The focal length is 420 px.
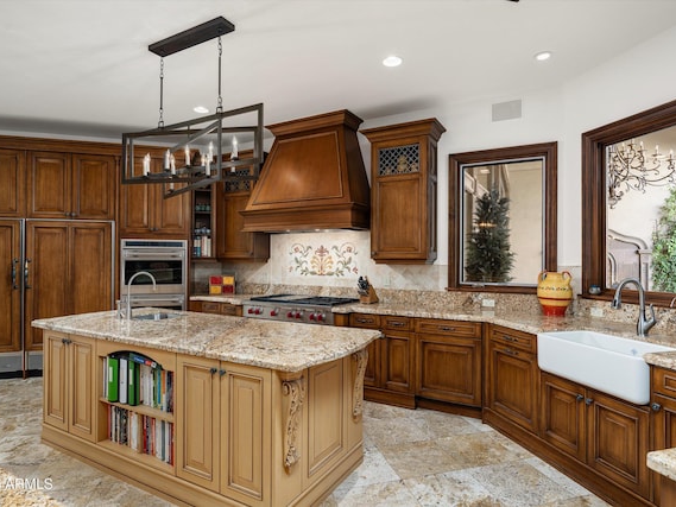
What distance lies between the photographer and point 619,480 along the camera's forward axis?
2212mm

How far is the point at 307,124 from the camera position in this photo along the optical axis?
433cm

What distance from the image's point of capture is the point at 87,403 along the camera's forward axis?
2.76 m

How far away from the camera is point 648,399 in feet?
6.75

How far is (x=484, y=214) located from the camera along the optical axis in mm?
4076

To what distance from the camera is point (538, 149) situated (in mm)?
3708

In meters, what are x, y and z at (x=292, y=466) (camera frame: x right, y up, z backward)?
(-0.22, -1.06, -2.10)

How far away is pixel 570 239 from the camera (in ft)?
11.5

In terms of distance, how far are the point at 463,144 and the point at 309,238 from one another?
6.61ft

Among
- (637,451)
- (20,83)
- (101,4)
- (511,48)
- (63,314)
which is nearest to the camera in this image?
(637,451)

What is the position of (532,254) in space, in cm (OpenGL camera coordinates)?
(178, -1, -382)

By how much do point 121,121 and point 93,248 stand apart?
1.47 m

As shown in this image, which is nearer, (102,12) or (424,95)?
(102,12)

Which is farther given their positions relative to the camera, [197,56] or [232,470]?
[197,56]

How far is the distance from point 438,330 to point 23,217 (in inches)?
179

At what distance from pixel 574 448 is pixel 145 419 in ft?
8.48

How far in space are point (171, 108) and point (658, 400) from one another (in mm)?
4544

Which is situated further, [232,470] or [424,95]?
[424,95]

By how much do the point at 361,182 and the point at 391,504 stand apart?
2914 millimetres

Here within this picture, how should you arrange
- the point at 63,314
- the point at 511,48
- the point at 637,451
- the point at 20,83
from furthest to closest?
the point at 63,314 > the point at 20,83 > the point at 511,48 > the point at 637,451

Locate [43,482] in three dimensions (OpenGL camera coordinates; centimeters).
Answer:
(-176, -137, -256)

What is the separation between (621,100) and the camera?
3.04 m

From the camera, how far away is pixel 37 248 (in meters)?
4.71
